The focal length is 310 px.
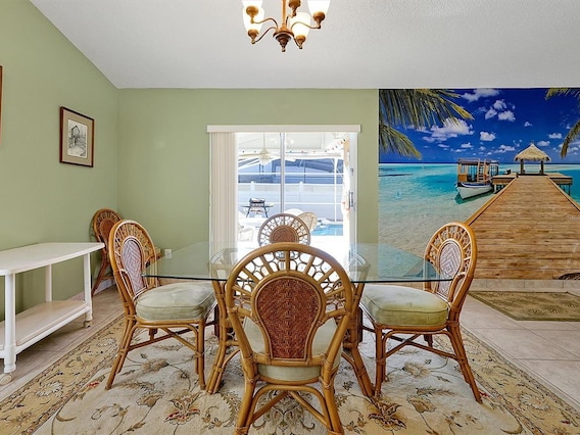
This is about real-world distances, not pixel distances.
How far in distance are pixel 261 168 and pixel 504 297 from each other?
3.27m

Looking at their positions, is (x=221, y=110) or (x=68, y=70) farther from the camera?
(x=221, y=110)

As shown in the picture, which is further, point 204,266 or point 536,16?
point 536,16

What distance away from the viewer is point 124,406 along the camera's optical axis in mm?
1531

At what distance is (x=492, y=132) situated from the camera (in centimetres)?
419

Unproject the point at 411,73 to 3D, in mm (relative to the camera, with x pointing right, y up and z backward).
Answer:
(1352, 1625, -3575)

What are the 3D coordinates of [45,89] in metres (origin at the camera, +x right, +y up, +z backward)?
(-2.11, 1.10, -2.60)

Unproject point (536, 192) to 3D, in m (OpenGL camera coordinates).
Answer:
(3.17, 0.32, -4.17)

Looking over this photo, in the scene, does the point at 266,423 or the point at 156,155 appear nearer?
the point at 266,423

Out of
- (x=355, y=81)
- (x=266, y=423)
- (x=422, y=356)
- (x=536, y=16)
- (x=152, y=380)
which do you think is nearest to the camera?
(x=266, y=423)

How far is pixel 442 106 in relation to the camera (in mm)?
4138

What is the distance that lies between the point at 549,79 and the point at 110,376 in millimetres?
5190

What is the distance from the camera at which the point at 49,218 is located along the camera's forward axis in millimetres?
2655

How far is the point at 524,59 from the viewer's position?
10.9ft

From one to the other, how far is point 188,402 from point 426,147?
12.9 feet

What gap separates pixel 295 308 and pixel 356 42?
9.00ft

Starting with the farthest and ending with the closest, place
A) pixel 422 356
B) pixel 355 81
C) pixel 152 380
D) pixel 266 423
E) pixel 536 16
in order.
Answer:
pixel 355 81
pixel 536 16
pixel 422 356
pixel 152 380
pixel 266 423

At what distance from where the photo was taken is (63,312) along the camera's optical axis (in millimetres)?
2174

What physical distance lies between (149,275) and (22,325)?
1.08 metres

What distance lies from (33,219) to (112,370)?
62.7 inches

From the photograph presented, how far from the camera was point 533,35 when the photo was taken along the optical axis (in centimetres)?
291

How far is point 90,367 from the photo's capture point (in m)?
1.89

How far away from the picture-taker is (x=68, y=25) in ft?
8.75
